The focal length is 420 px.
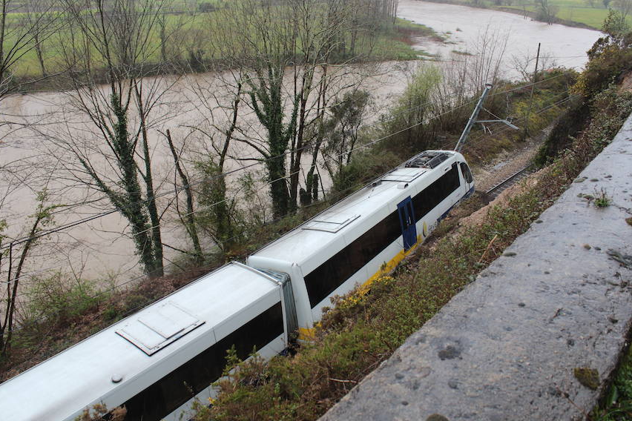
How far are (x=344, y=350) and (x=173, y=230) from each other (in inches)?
573

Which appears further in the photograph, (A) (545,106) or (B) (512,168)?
(A) (545,106)

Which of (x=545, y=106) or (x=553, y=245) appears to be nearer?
(x=553, y=245)

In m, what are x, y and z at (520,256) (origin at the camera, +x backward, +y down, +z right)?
(-3.86, 0.43, 1.89)

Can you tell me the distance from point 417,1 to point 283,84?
7163 centimetres

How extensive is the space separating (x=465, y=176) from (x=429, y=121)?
31.9 feet

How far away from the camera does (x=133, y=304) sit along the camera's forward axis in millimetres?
13380

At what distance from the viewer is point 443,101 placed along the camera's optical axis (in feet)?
75.9

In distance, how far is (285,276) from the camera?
25.9ft

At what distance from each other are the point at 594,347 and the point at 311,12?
56.3 feet

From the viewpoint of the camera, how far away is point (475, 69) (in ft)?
77.8

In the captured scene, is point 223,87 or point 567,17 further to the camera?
point 567,17

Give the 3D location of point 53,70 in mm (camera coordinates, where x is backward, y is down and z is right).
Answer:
(-15017, -5006, -9385)

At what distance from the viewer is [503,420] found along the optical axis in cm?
235

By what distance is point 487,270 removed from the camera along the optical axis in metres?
3.77

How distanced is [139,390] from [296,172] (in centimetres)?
1222

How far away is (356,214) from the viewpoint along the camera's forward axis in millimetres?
9512

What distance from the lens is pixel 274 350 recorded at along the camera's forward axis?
767 cm

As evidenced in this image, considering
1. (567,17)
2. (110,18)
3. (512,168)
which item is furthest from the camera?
(567,17)

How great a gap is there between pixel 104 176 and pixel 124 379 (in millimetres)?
11013

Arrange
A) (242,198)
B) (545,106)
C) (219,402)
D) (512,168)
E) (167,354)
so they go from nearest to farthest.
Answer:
(219,402) → (167,354) → (242,198) → (512,168) → (545,106)

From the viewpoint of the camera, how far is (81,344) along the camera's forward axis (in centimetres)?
658

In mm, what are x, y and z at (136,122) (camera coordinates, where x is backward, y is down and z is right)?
(-15695, -3292, -6706)
